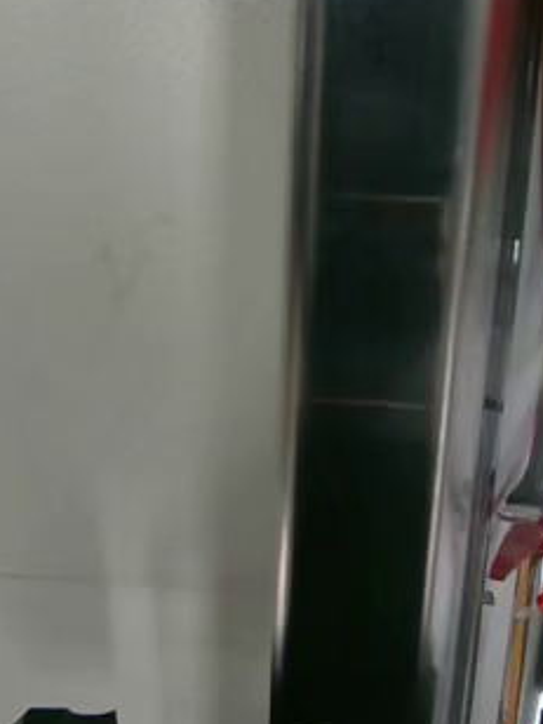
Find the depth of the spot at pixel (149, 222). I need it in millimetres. 95 mm or so.
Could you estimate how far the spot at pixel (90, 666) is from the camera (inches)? Maybe 4.6 in.
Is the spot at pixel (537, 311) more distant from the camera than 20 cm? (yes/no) no
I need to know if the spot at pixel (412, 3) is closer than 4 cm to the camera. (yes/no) no
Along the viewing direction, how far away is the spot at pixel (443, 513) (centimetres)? That's 6.7 cm.
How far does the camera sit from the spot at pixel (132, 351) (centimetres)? It's 10.0 cm away.
